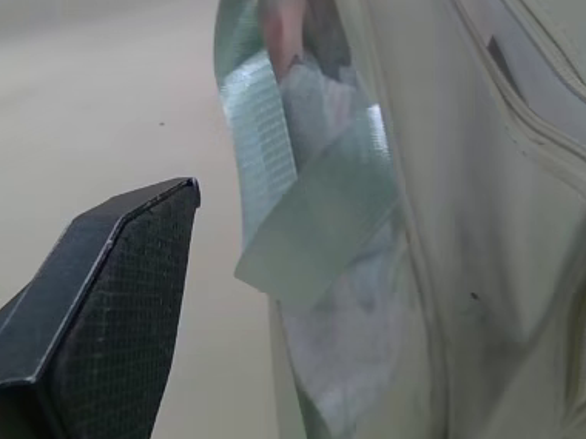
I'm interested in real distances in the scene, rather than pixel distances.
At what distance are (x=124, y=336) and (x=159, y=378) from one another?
13 millimetres

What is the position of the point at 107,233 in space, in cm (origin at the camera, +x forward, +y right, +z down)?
(7.6, -2.2, 0.2)

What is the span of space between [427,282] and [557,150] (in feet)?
0.112

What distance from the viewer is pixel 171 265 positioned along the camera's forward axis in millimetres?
91

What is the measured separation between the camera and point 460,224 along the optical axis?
0.099 meters

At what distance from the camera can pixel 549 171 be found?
10.0cm

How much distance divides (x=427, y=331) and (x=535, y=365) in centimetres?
2.2

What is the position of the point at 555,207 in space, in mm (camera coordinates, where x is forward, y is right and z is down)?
(98, 44, -2)

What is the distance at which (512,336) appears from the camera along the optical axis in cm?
9.5

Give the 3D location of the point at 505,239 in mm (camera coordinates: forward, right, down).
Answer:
(97, 35, 3)

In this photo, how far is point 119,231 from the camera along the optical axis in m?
0.076

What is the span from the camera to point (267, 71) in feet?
0.720

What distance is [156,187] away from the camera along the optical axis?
94mm

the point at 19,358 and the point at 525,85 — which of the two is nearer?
the point at 19,358

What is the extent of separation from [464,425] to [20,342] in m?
0.070

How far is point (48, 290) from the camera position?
2.69 inches

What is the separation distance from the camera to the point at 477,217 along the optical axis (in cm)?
10.0

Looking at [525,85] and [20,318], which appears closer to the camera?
[20,318]
